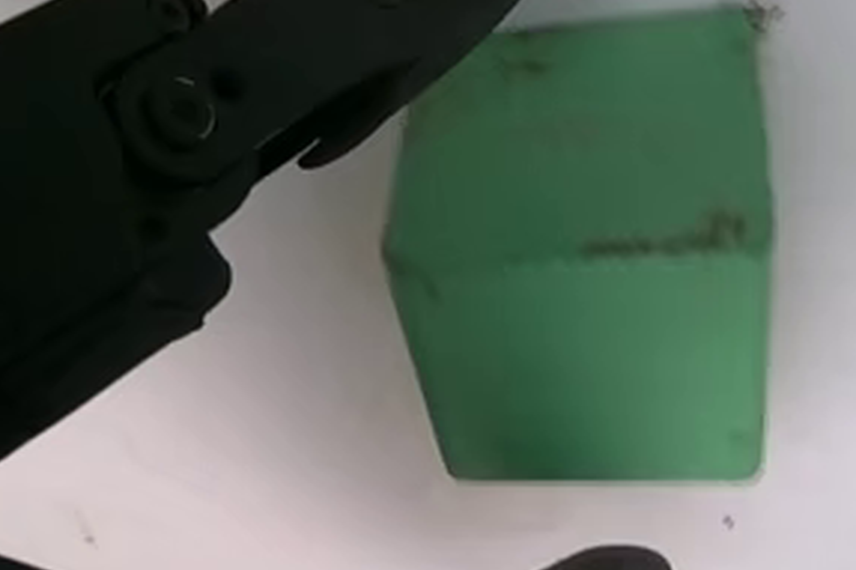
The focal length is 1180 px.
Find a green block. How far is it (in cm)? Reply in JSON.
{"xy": [583, 192], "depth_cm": 15.2}
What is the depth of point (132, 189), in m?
0.091
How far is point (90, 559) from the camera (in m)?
0.343
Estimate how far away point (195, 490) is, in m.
0.302
